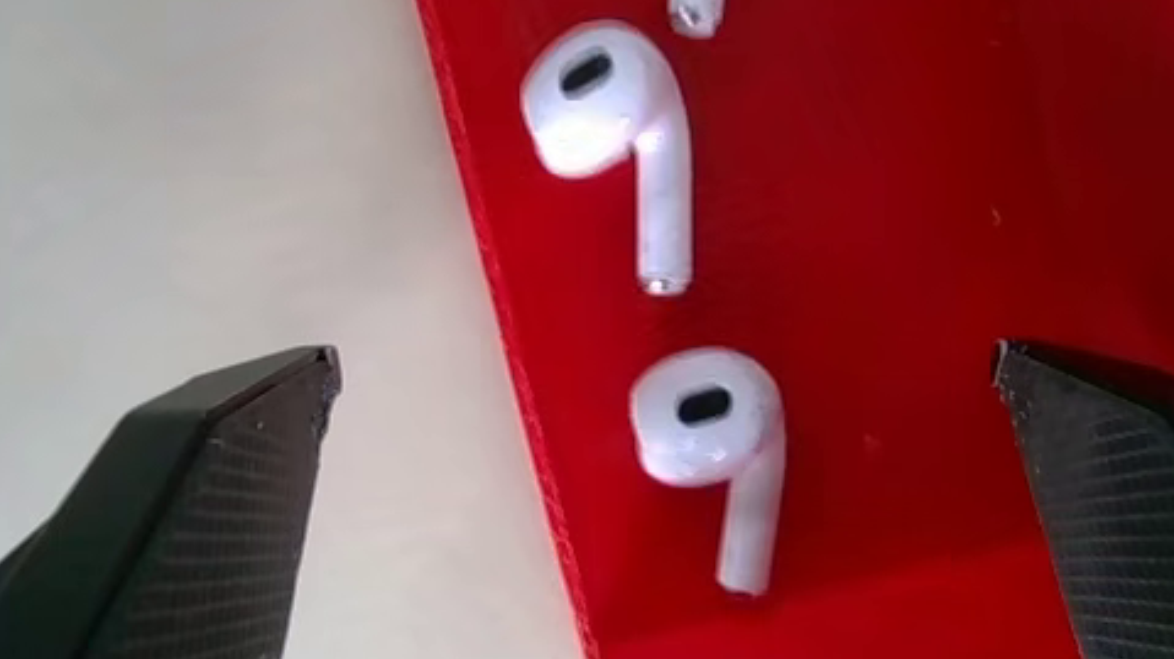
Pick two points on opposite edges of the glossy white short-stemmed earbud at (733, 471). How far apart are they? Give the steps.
Actual size ~ 1.9 cm
Edge pixels: (645, 471), (783, 471)
Size in pixels = 783 - 645 = 138 px
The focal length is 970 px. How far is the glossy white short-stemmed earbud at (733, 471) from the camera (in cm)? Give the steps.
Depth = focal length * actual size / size in pixels = 970 * 1.9 / 138 = 13.4 cm
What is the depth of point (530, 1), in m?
0.14
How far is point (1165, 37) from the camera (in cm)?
10.1
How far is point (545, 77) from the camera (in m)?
0.13
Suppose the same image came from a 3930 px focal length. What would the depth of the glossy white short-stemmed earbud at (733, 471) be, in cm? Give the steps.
Depth = focal length * actual size / size in pixels = 3930 * 1.9 / 138 = 54.1 cm
